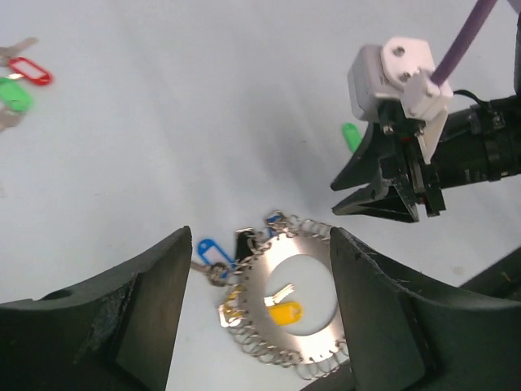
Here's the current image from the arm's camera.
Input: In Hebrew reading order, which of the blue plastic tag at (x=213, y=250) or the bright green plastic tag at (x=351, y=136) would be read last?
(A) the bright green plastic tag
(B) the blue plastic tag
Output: (B)
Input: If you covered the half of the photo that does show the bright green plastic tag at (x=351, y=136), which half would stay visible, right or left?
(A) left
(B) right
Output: (A)
